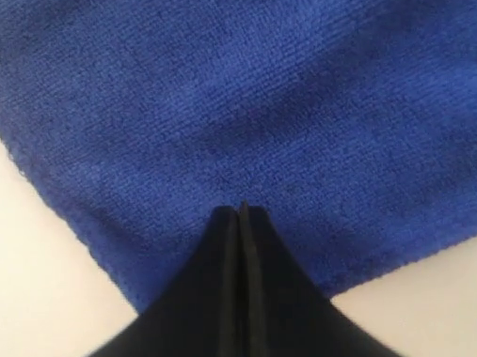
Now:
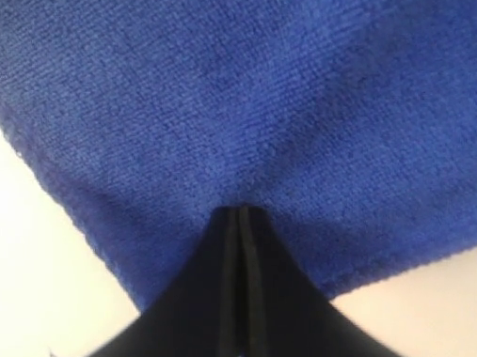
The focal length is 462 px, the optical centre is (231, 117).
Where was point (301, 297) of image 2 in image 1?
on the gripper
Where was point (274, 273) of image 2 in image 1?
on the gripper
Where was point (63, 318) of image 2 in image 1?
out of view
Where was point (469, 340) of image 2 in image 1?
out of view
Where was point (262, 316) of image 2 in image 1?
on the gripper
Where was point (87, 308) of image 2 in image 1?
out of view
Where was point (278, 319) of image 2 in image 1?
on the gripper
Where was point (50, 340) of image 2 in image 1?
out of view
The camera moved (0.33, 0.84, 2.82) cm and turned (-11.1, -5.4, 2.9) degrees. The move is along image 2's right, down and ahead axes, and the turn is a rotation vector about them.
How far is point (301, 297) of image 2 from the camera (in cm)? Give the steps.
Same point in image 1: it moves with the camera, so can't triangulate
Estimated depth ≈ 7.6 cm
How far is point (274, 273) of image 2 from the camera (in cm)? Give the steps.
Same point in image 1: it moves with the camera, so can't triangulate
Estimated depth ≈ 8.3 cm
